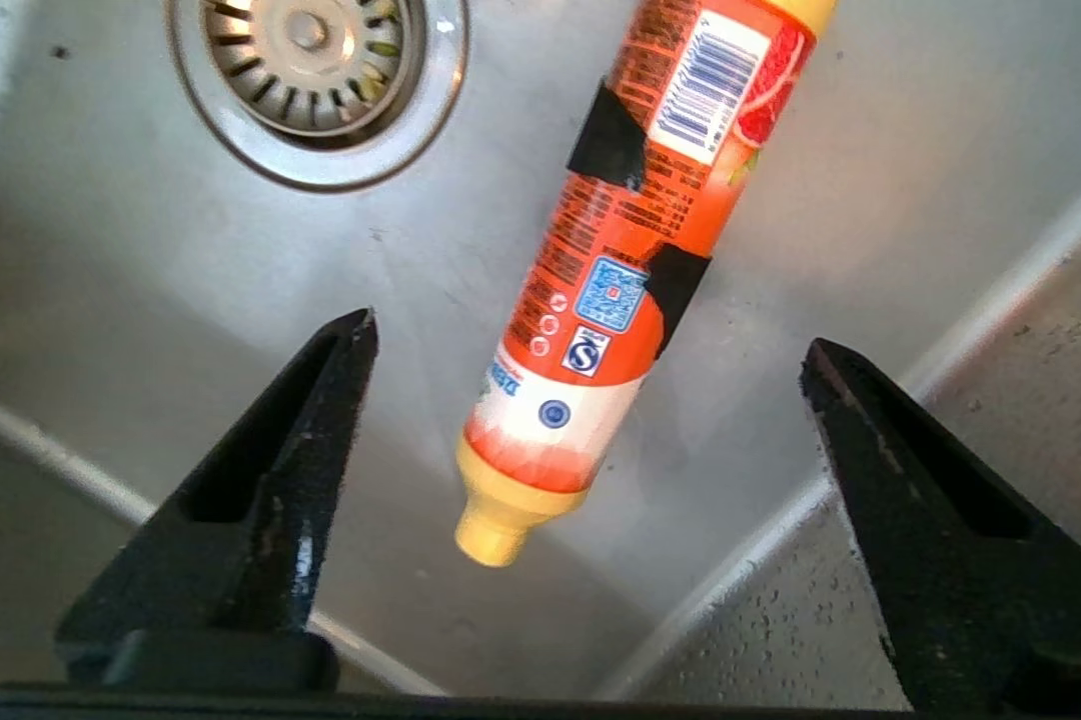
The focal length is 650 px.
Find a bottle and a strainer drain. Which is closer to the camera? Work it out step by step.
Bottle: at (628, 251), depth: about 19.4 cm
Strainer drain: at (316, 80), depth: about 24.3 cm
Depths: 19.4 < 24.3
Closer: bottle
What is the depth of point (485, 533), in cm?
24.6
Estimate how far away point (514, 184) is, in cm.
24.6
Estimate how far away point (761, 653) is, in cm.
25.2
